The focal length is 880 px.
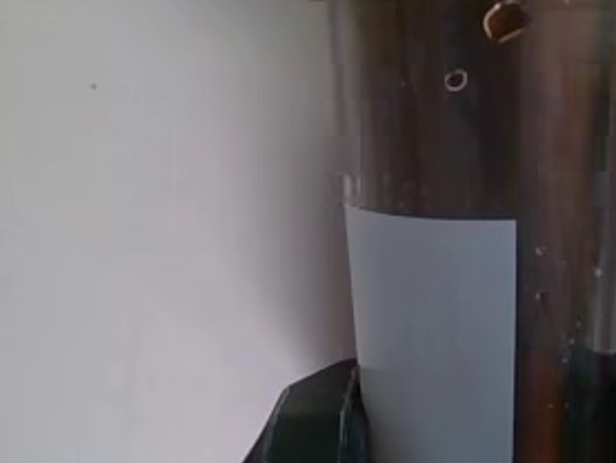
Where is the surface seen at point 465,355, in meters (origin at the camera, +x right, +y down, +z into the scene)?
(0.013, 0.010, 0.073)

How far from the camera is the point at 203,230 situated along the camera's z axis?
0.338 ft

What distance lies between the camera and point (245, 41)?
0.097 metres

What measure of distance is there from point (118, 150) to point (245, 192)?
0.015 meters

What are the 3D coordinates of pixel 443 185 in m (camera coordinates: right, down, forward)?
(0.011, -0.004, 0.071)

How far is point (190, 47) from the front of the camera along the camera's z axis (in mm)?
98

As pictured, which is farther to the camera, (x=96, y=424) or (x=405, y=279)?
(x=96, y=424)

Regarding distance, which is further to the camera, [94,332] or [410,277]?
[94,332]

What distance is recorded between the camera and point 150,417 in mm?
110

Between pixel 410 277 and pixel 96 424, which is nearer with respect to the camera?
pixel 410 277

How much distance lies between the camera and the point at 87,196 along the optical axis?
10.4 centimetres

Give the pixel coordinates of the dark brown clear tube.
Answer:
(494, 339)

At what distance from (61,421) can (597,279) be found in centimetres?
7.0

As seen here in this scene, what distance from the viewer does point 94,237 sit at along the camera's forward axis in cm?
10.5

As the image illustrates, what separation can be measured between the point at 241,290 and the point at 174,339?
0.034ft

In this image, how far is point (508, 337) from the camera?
72mm

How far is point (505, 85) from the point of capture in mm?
68
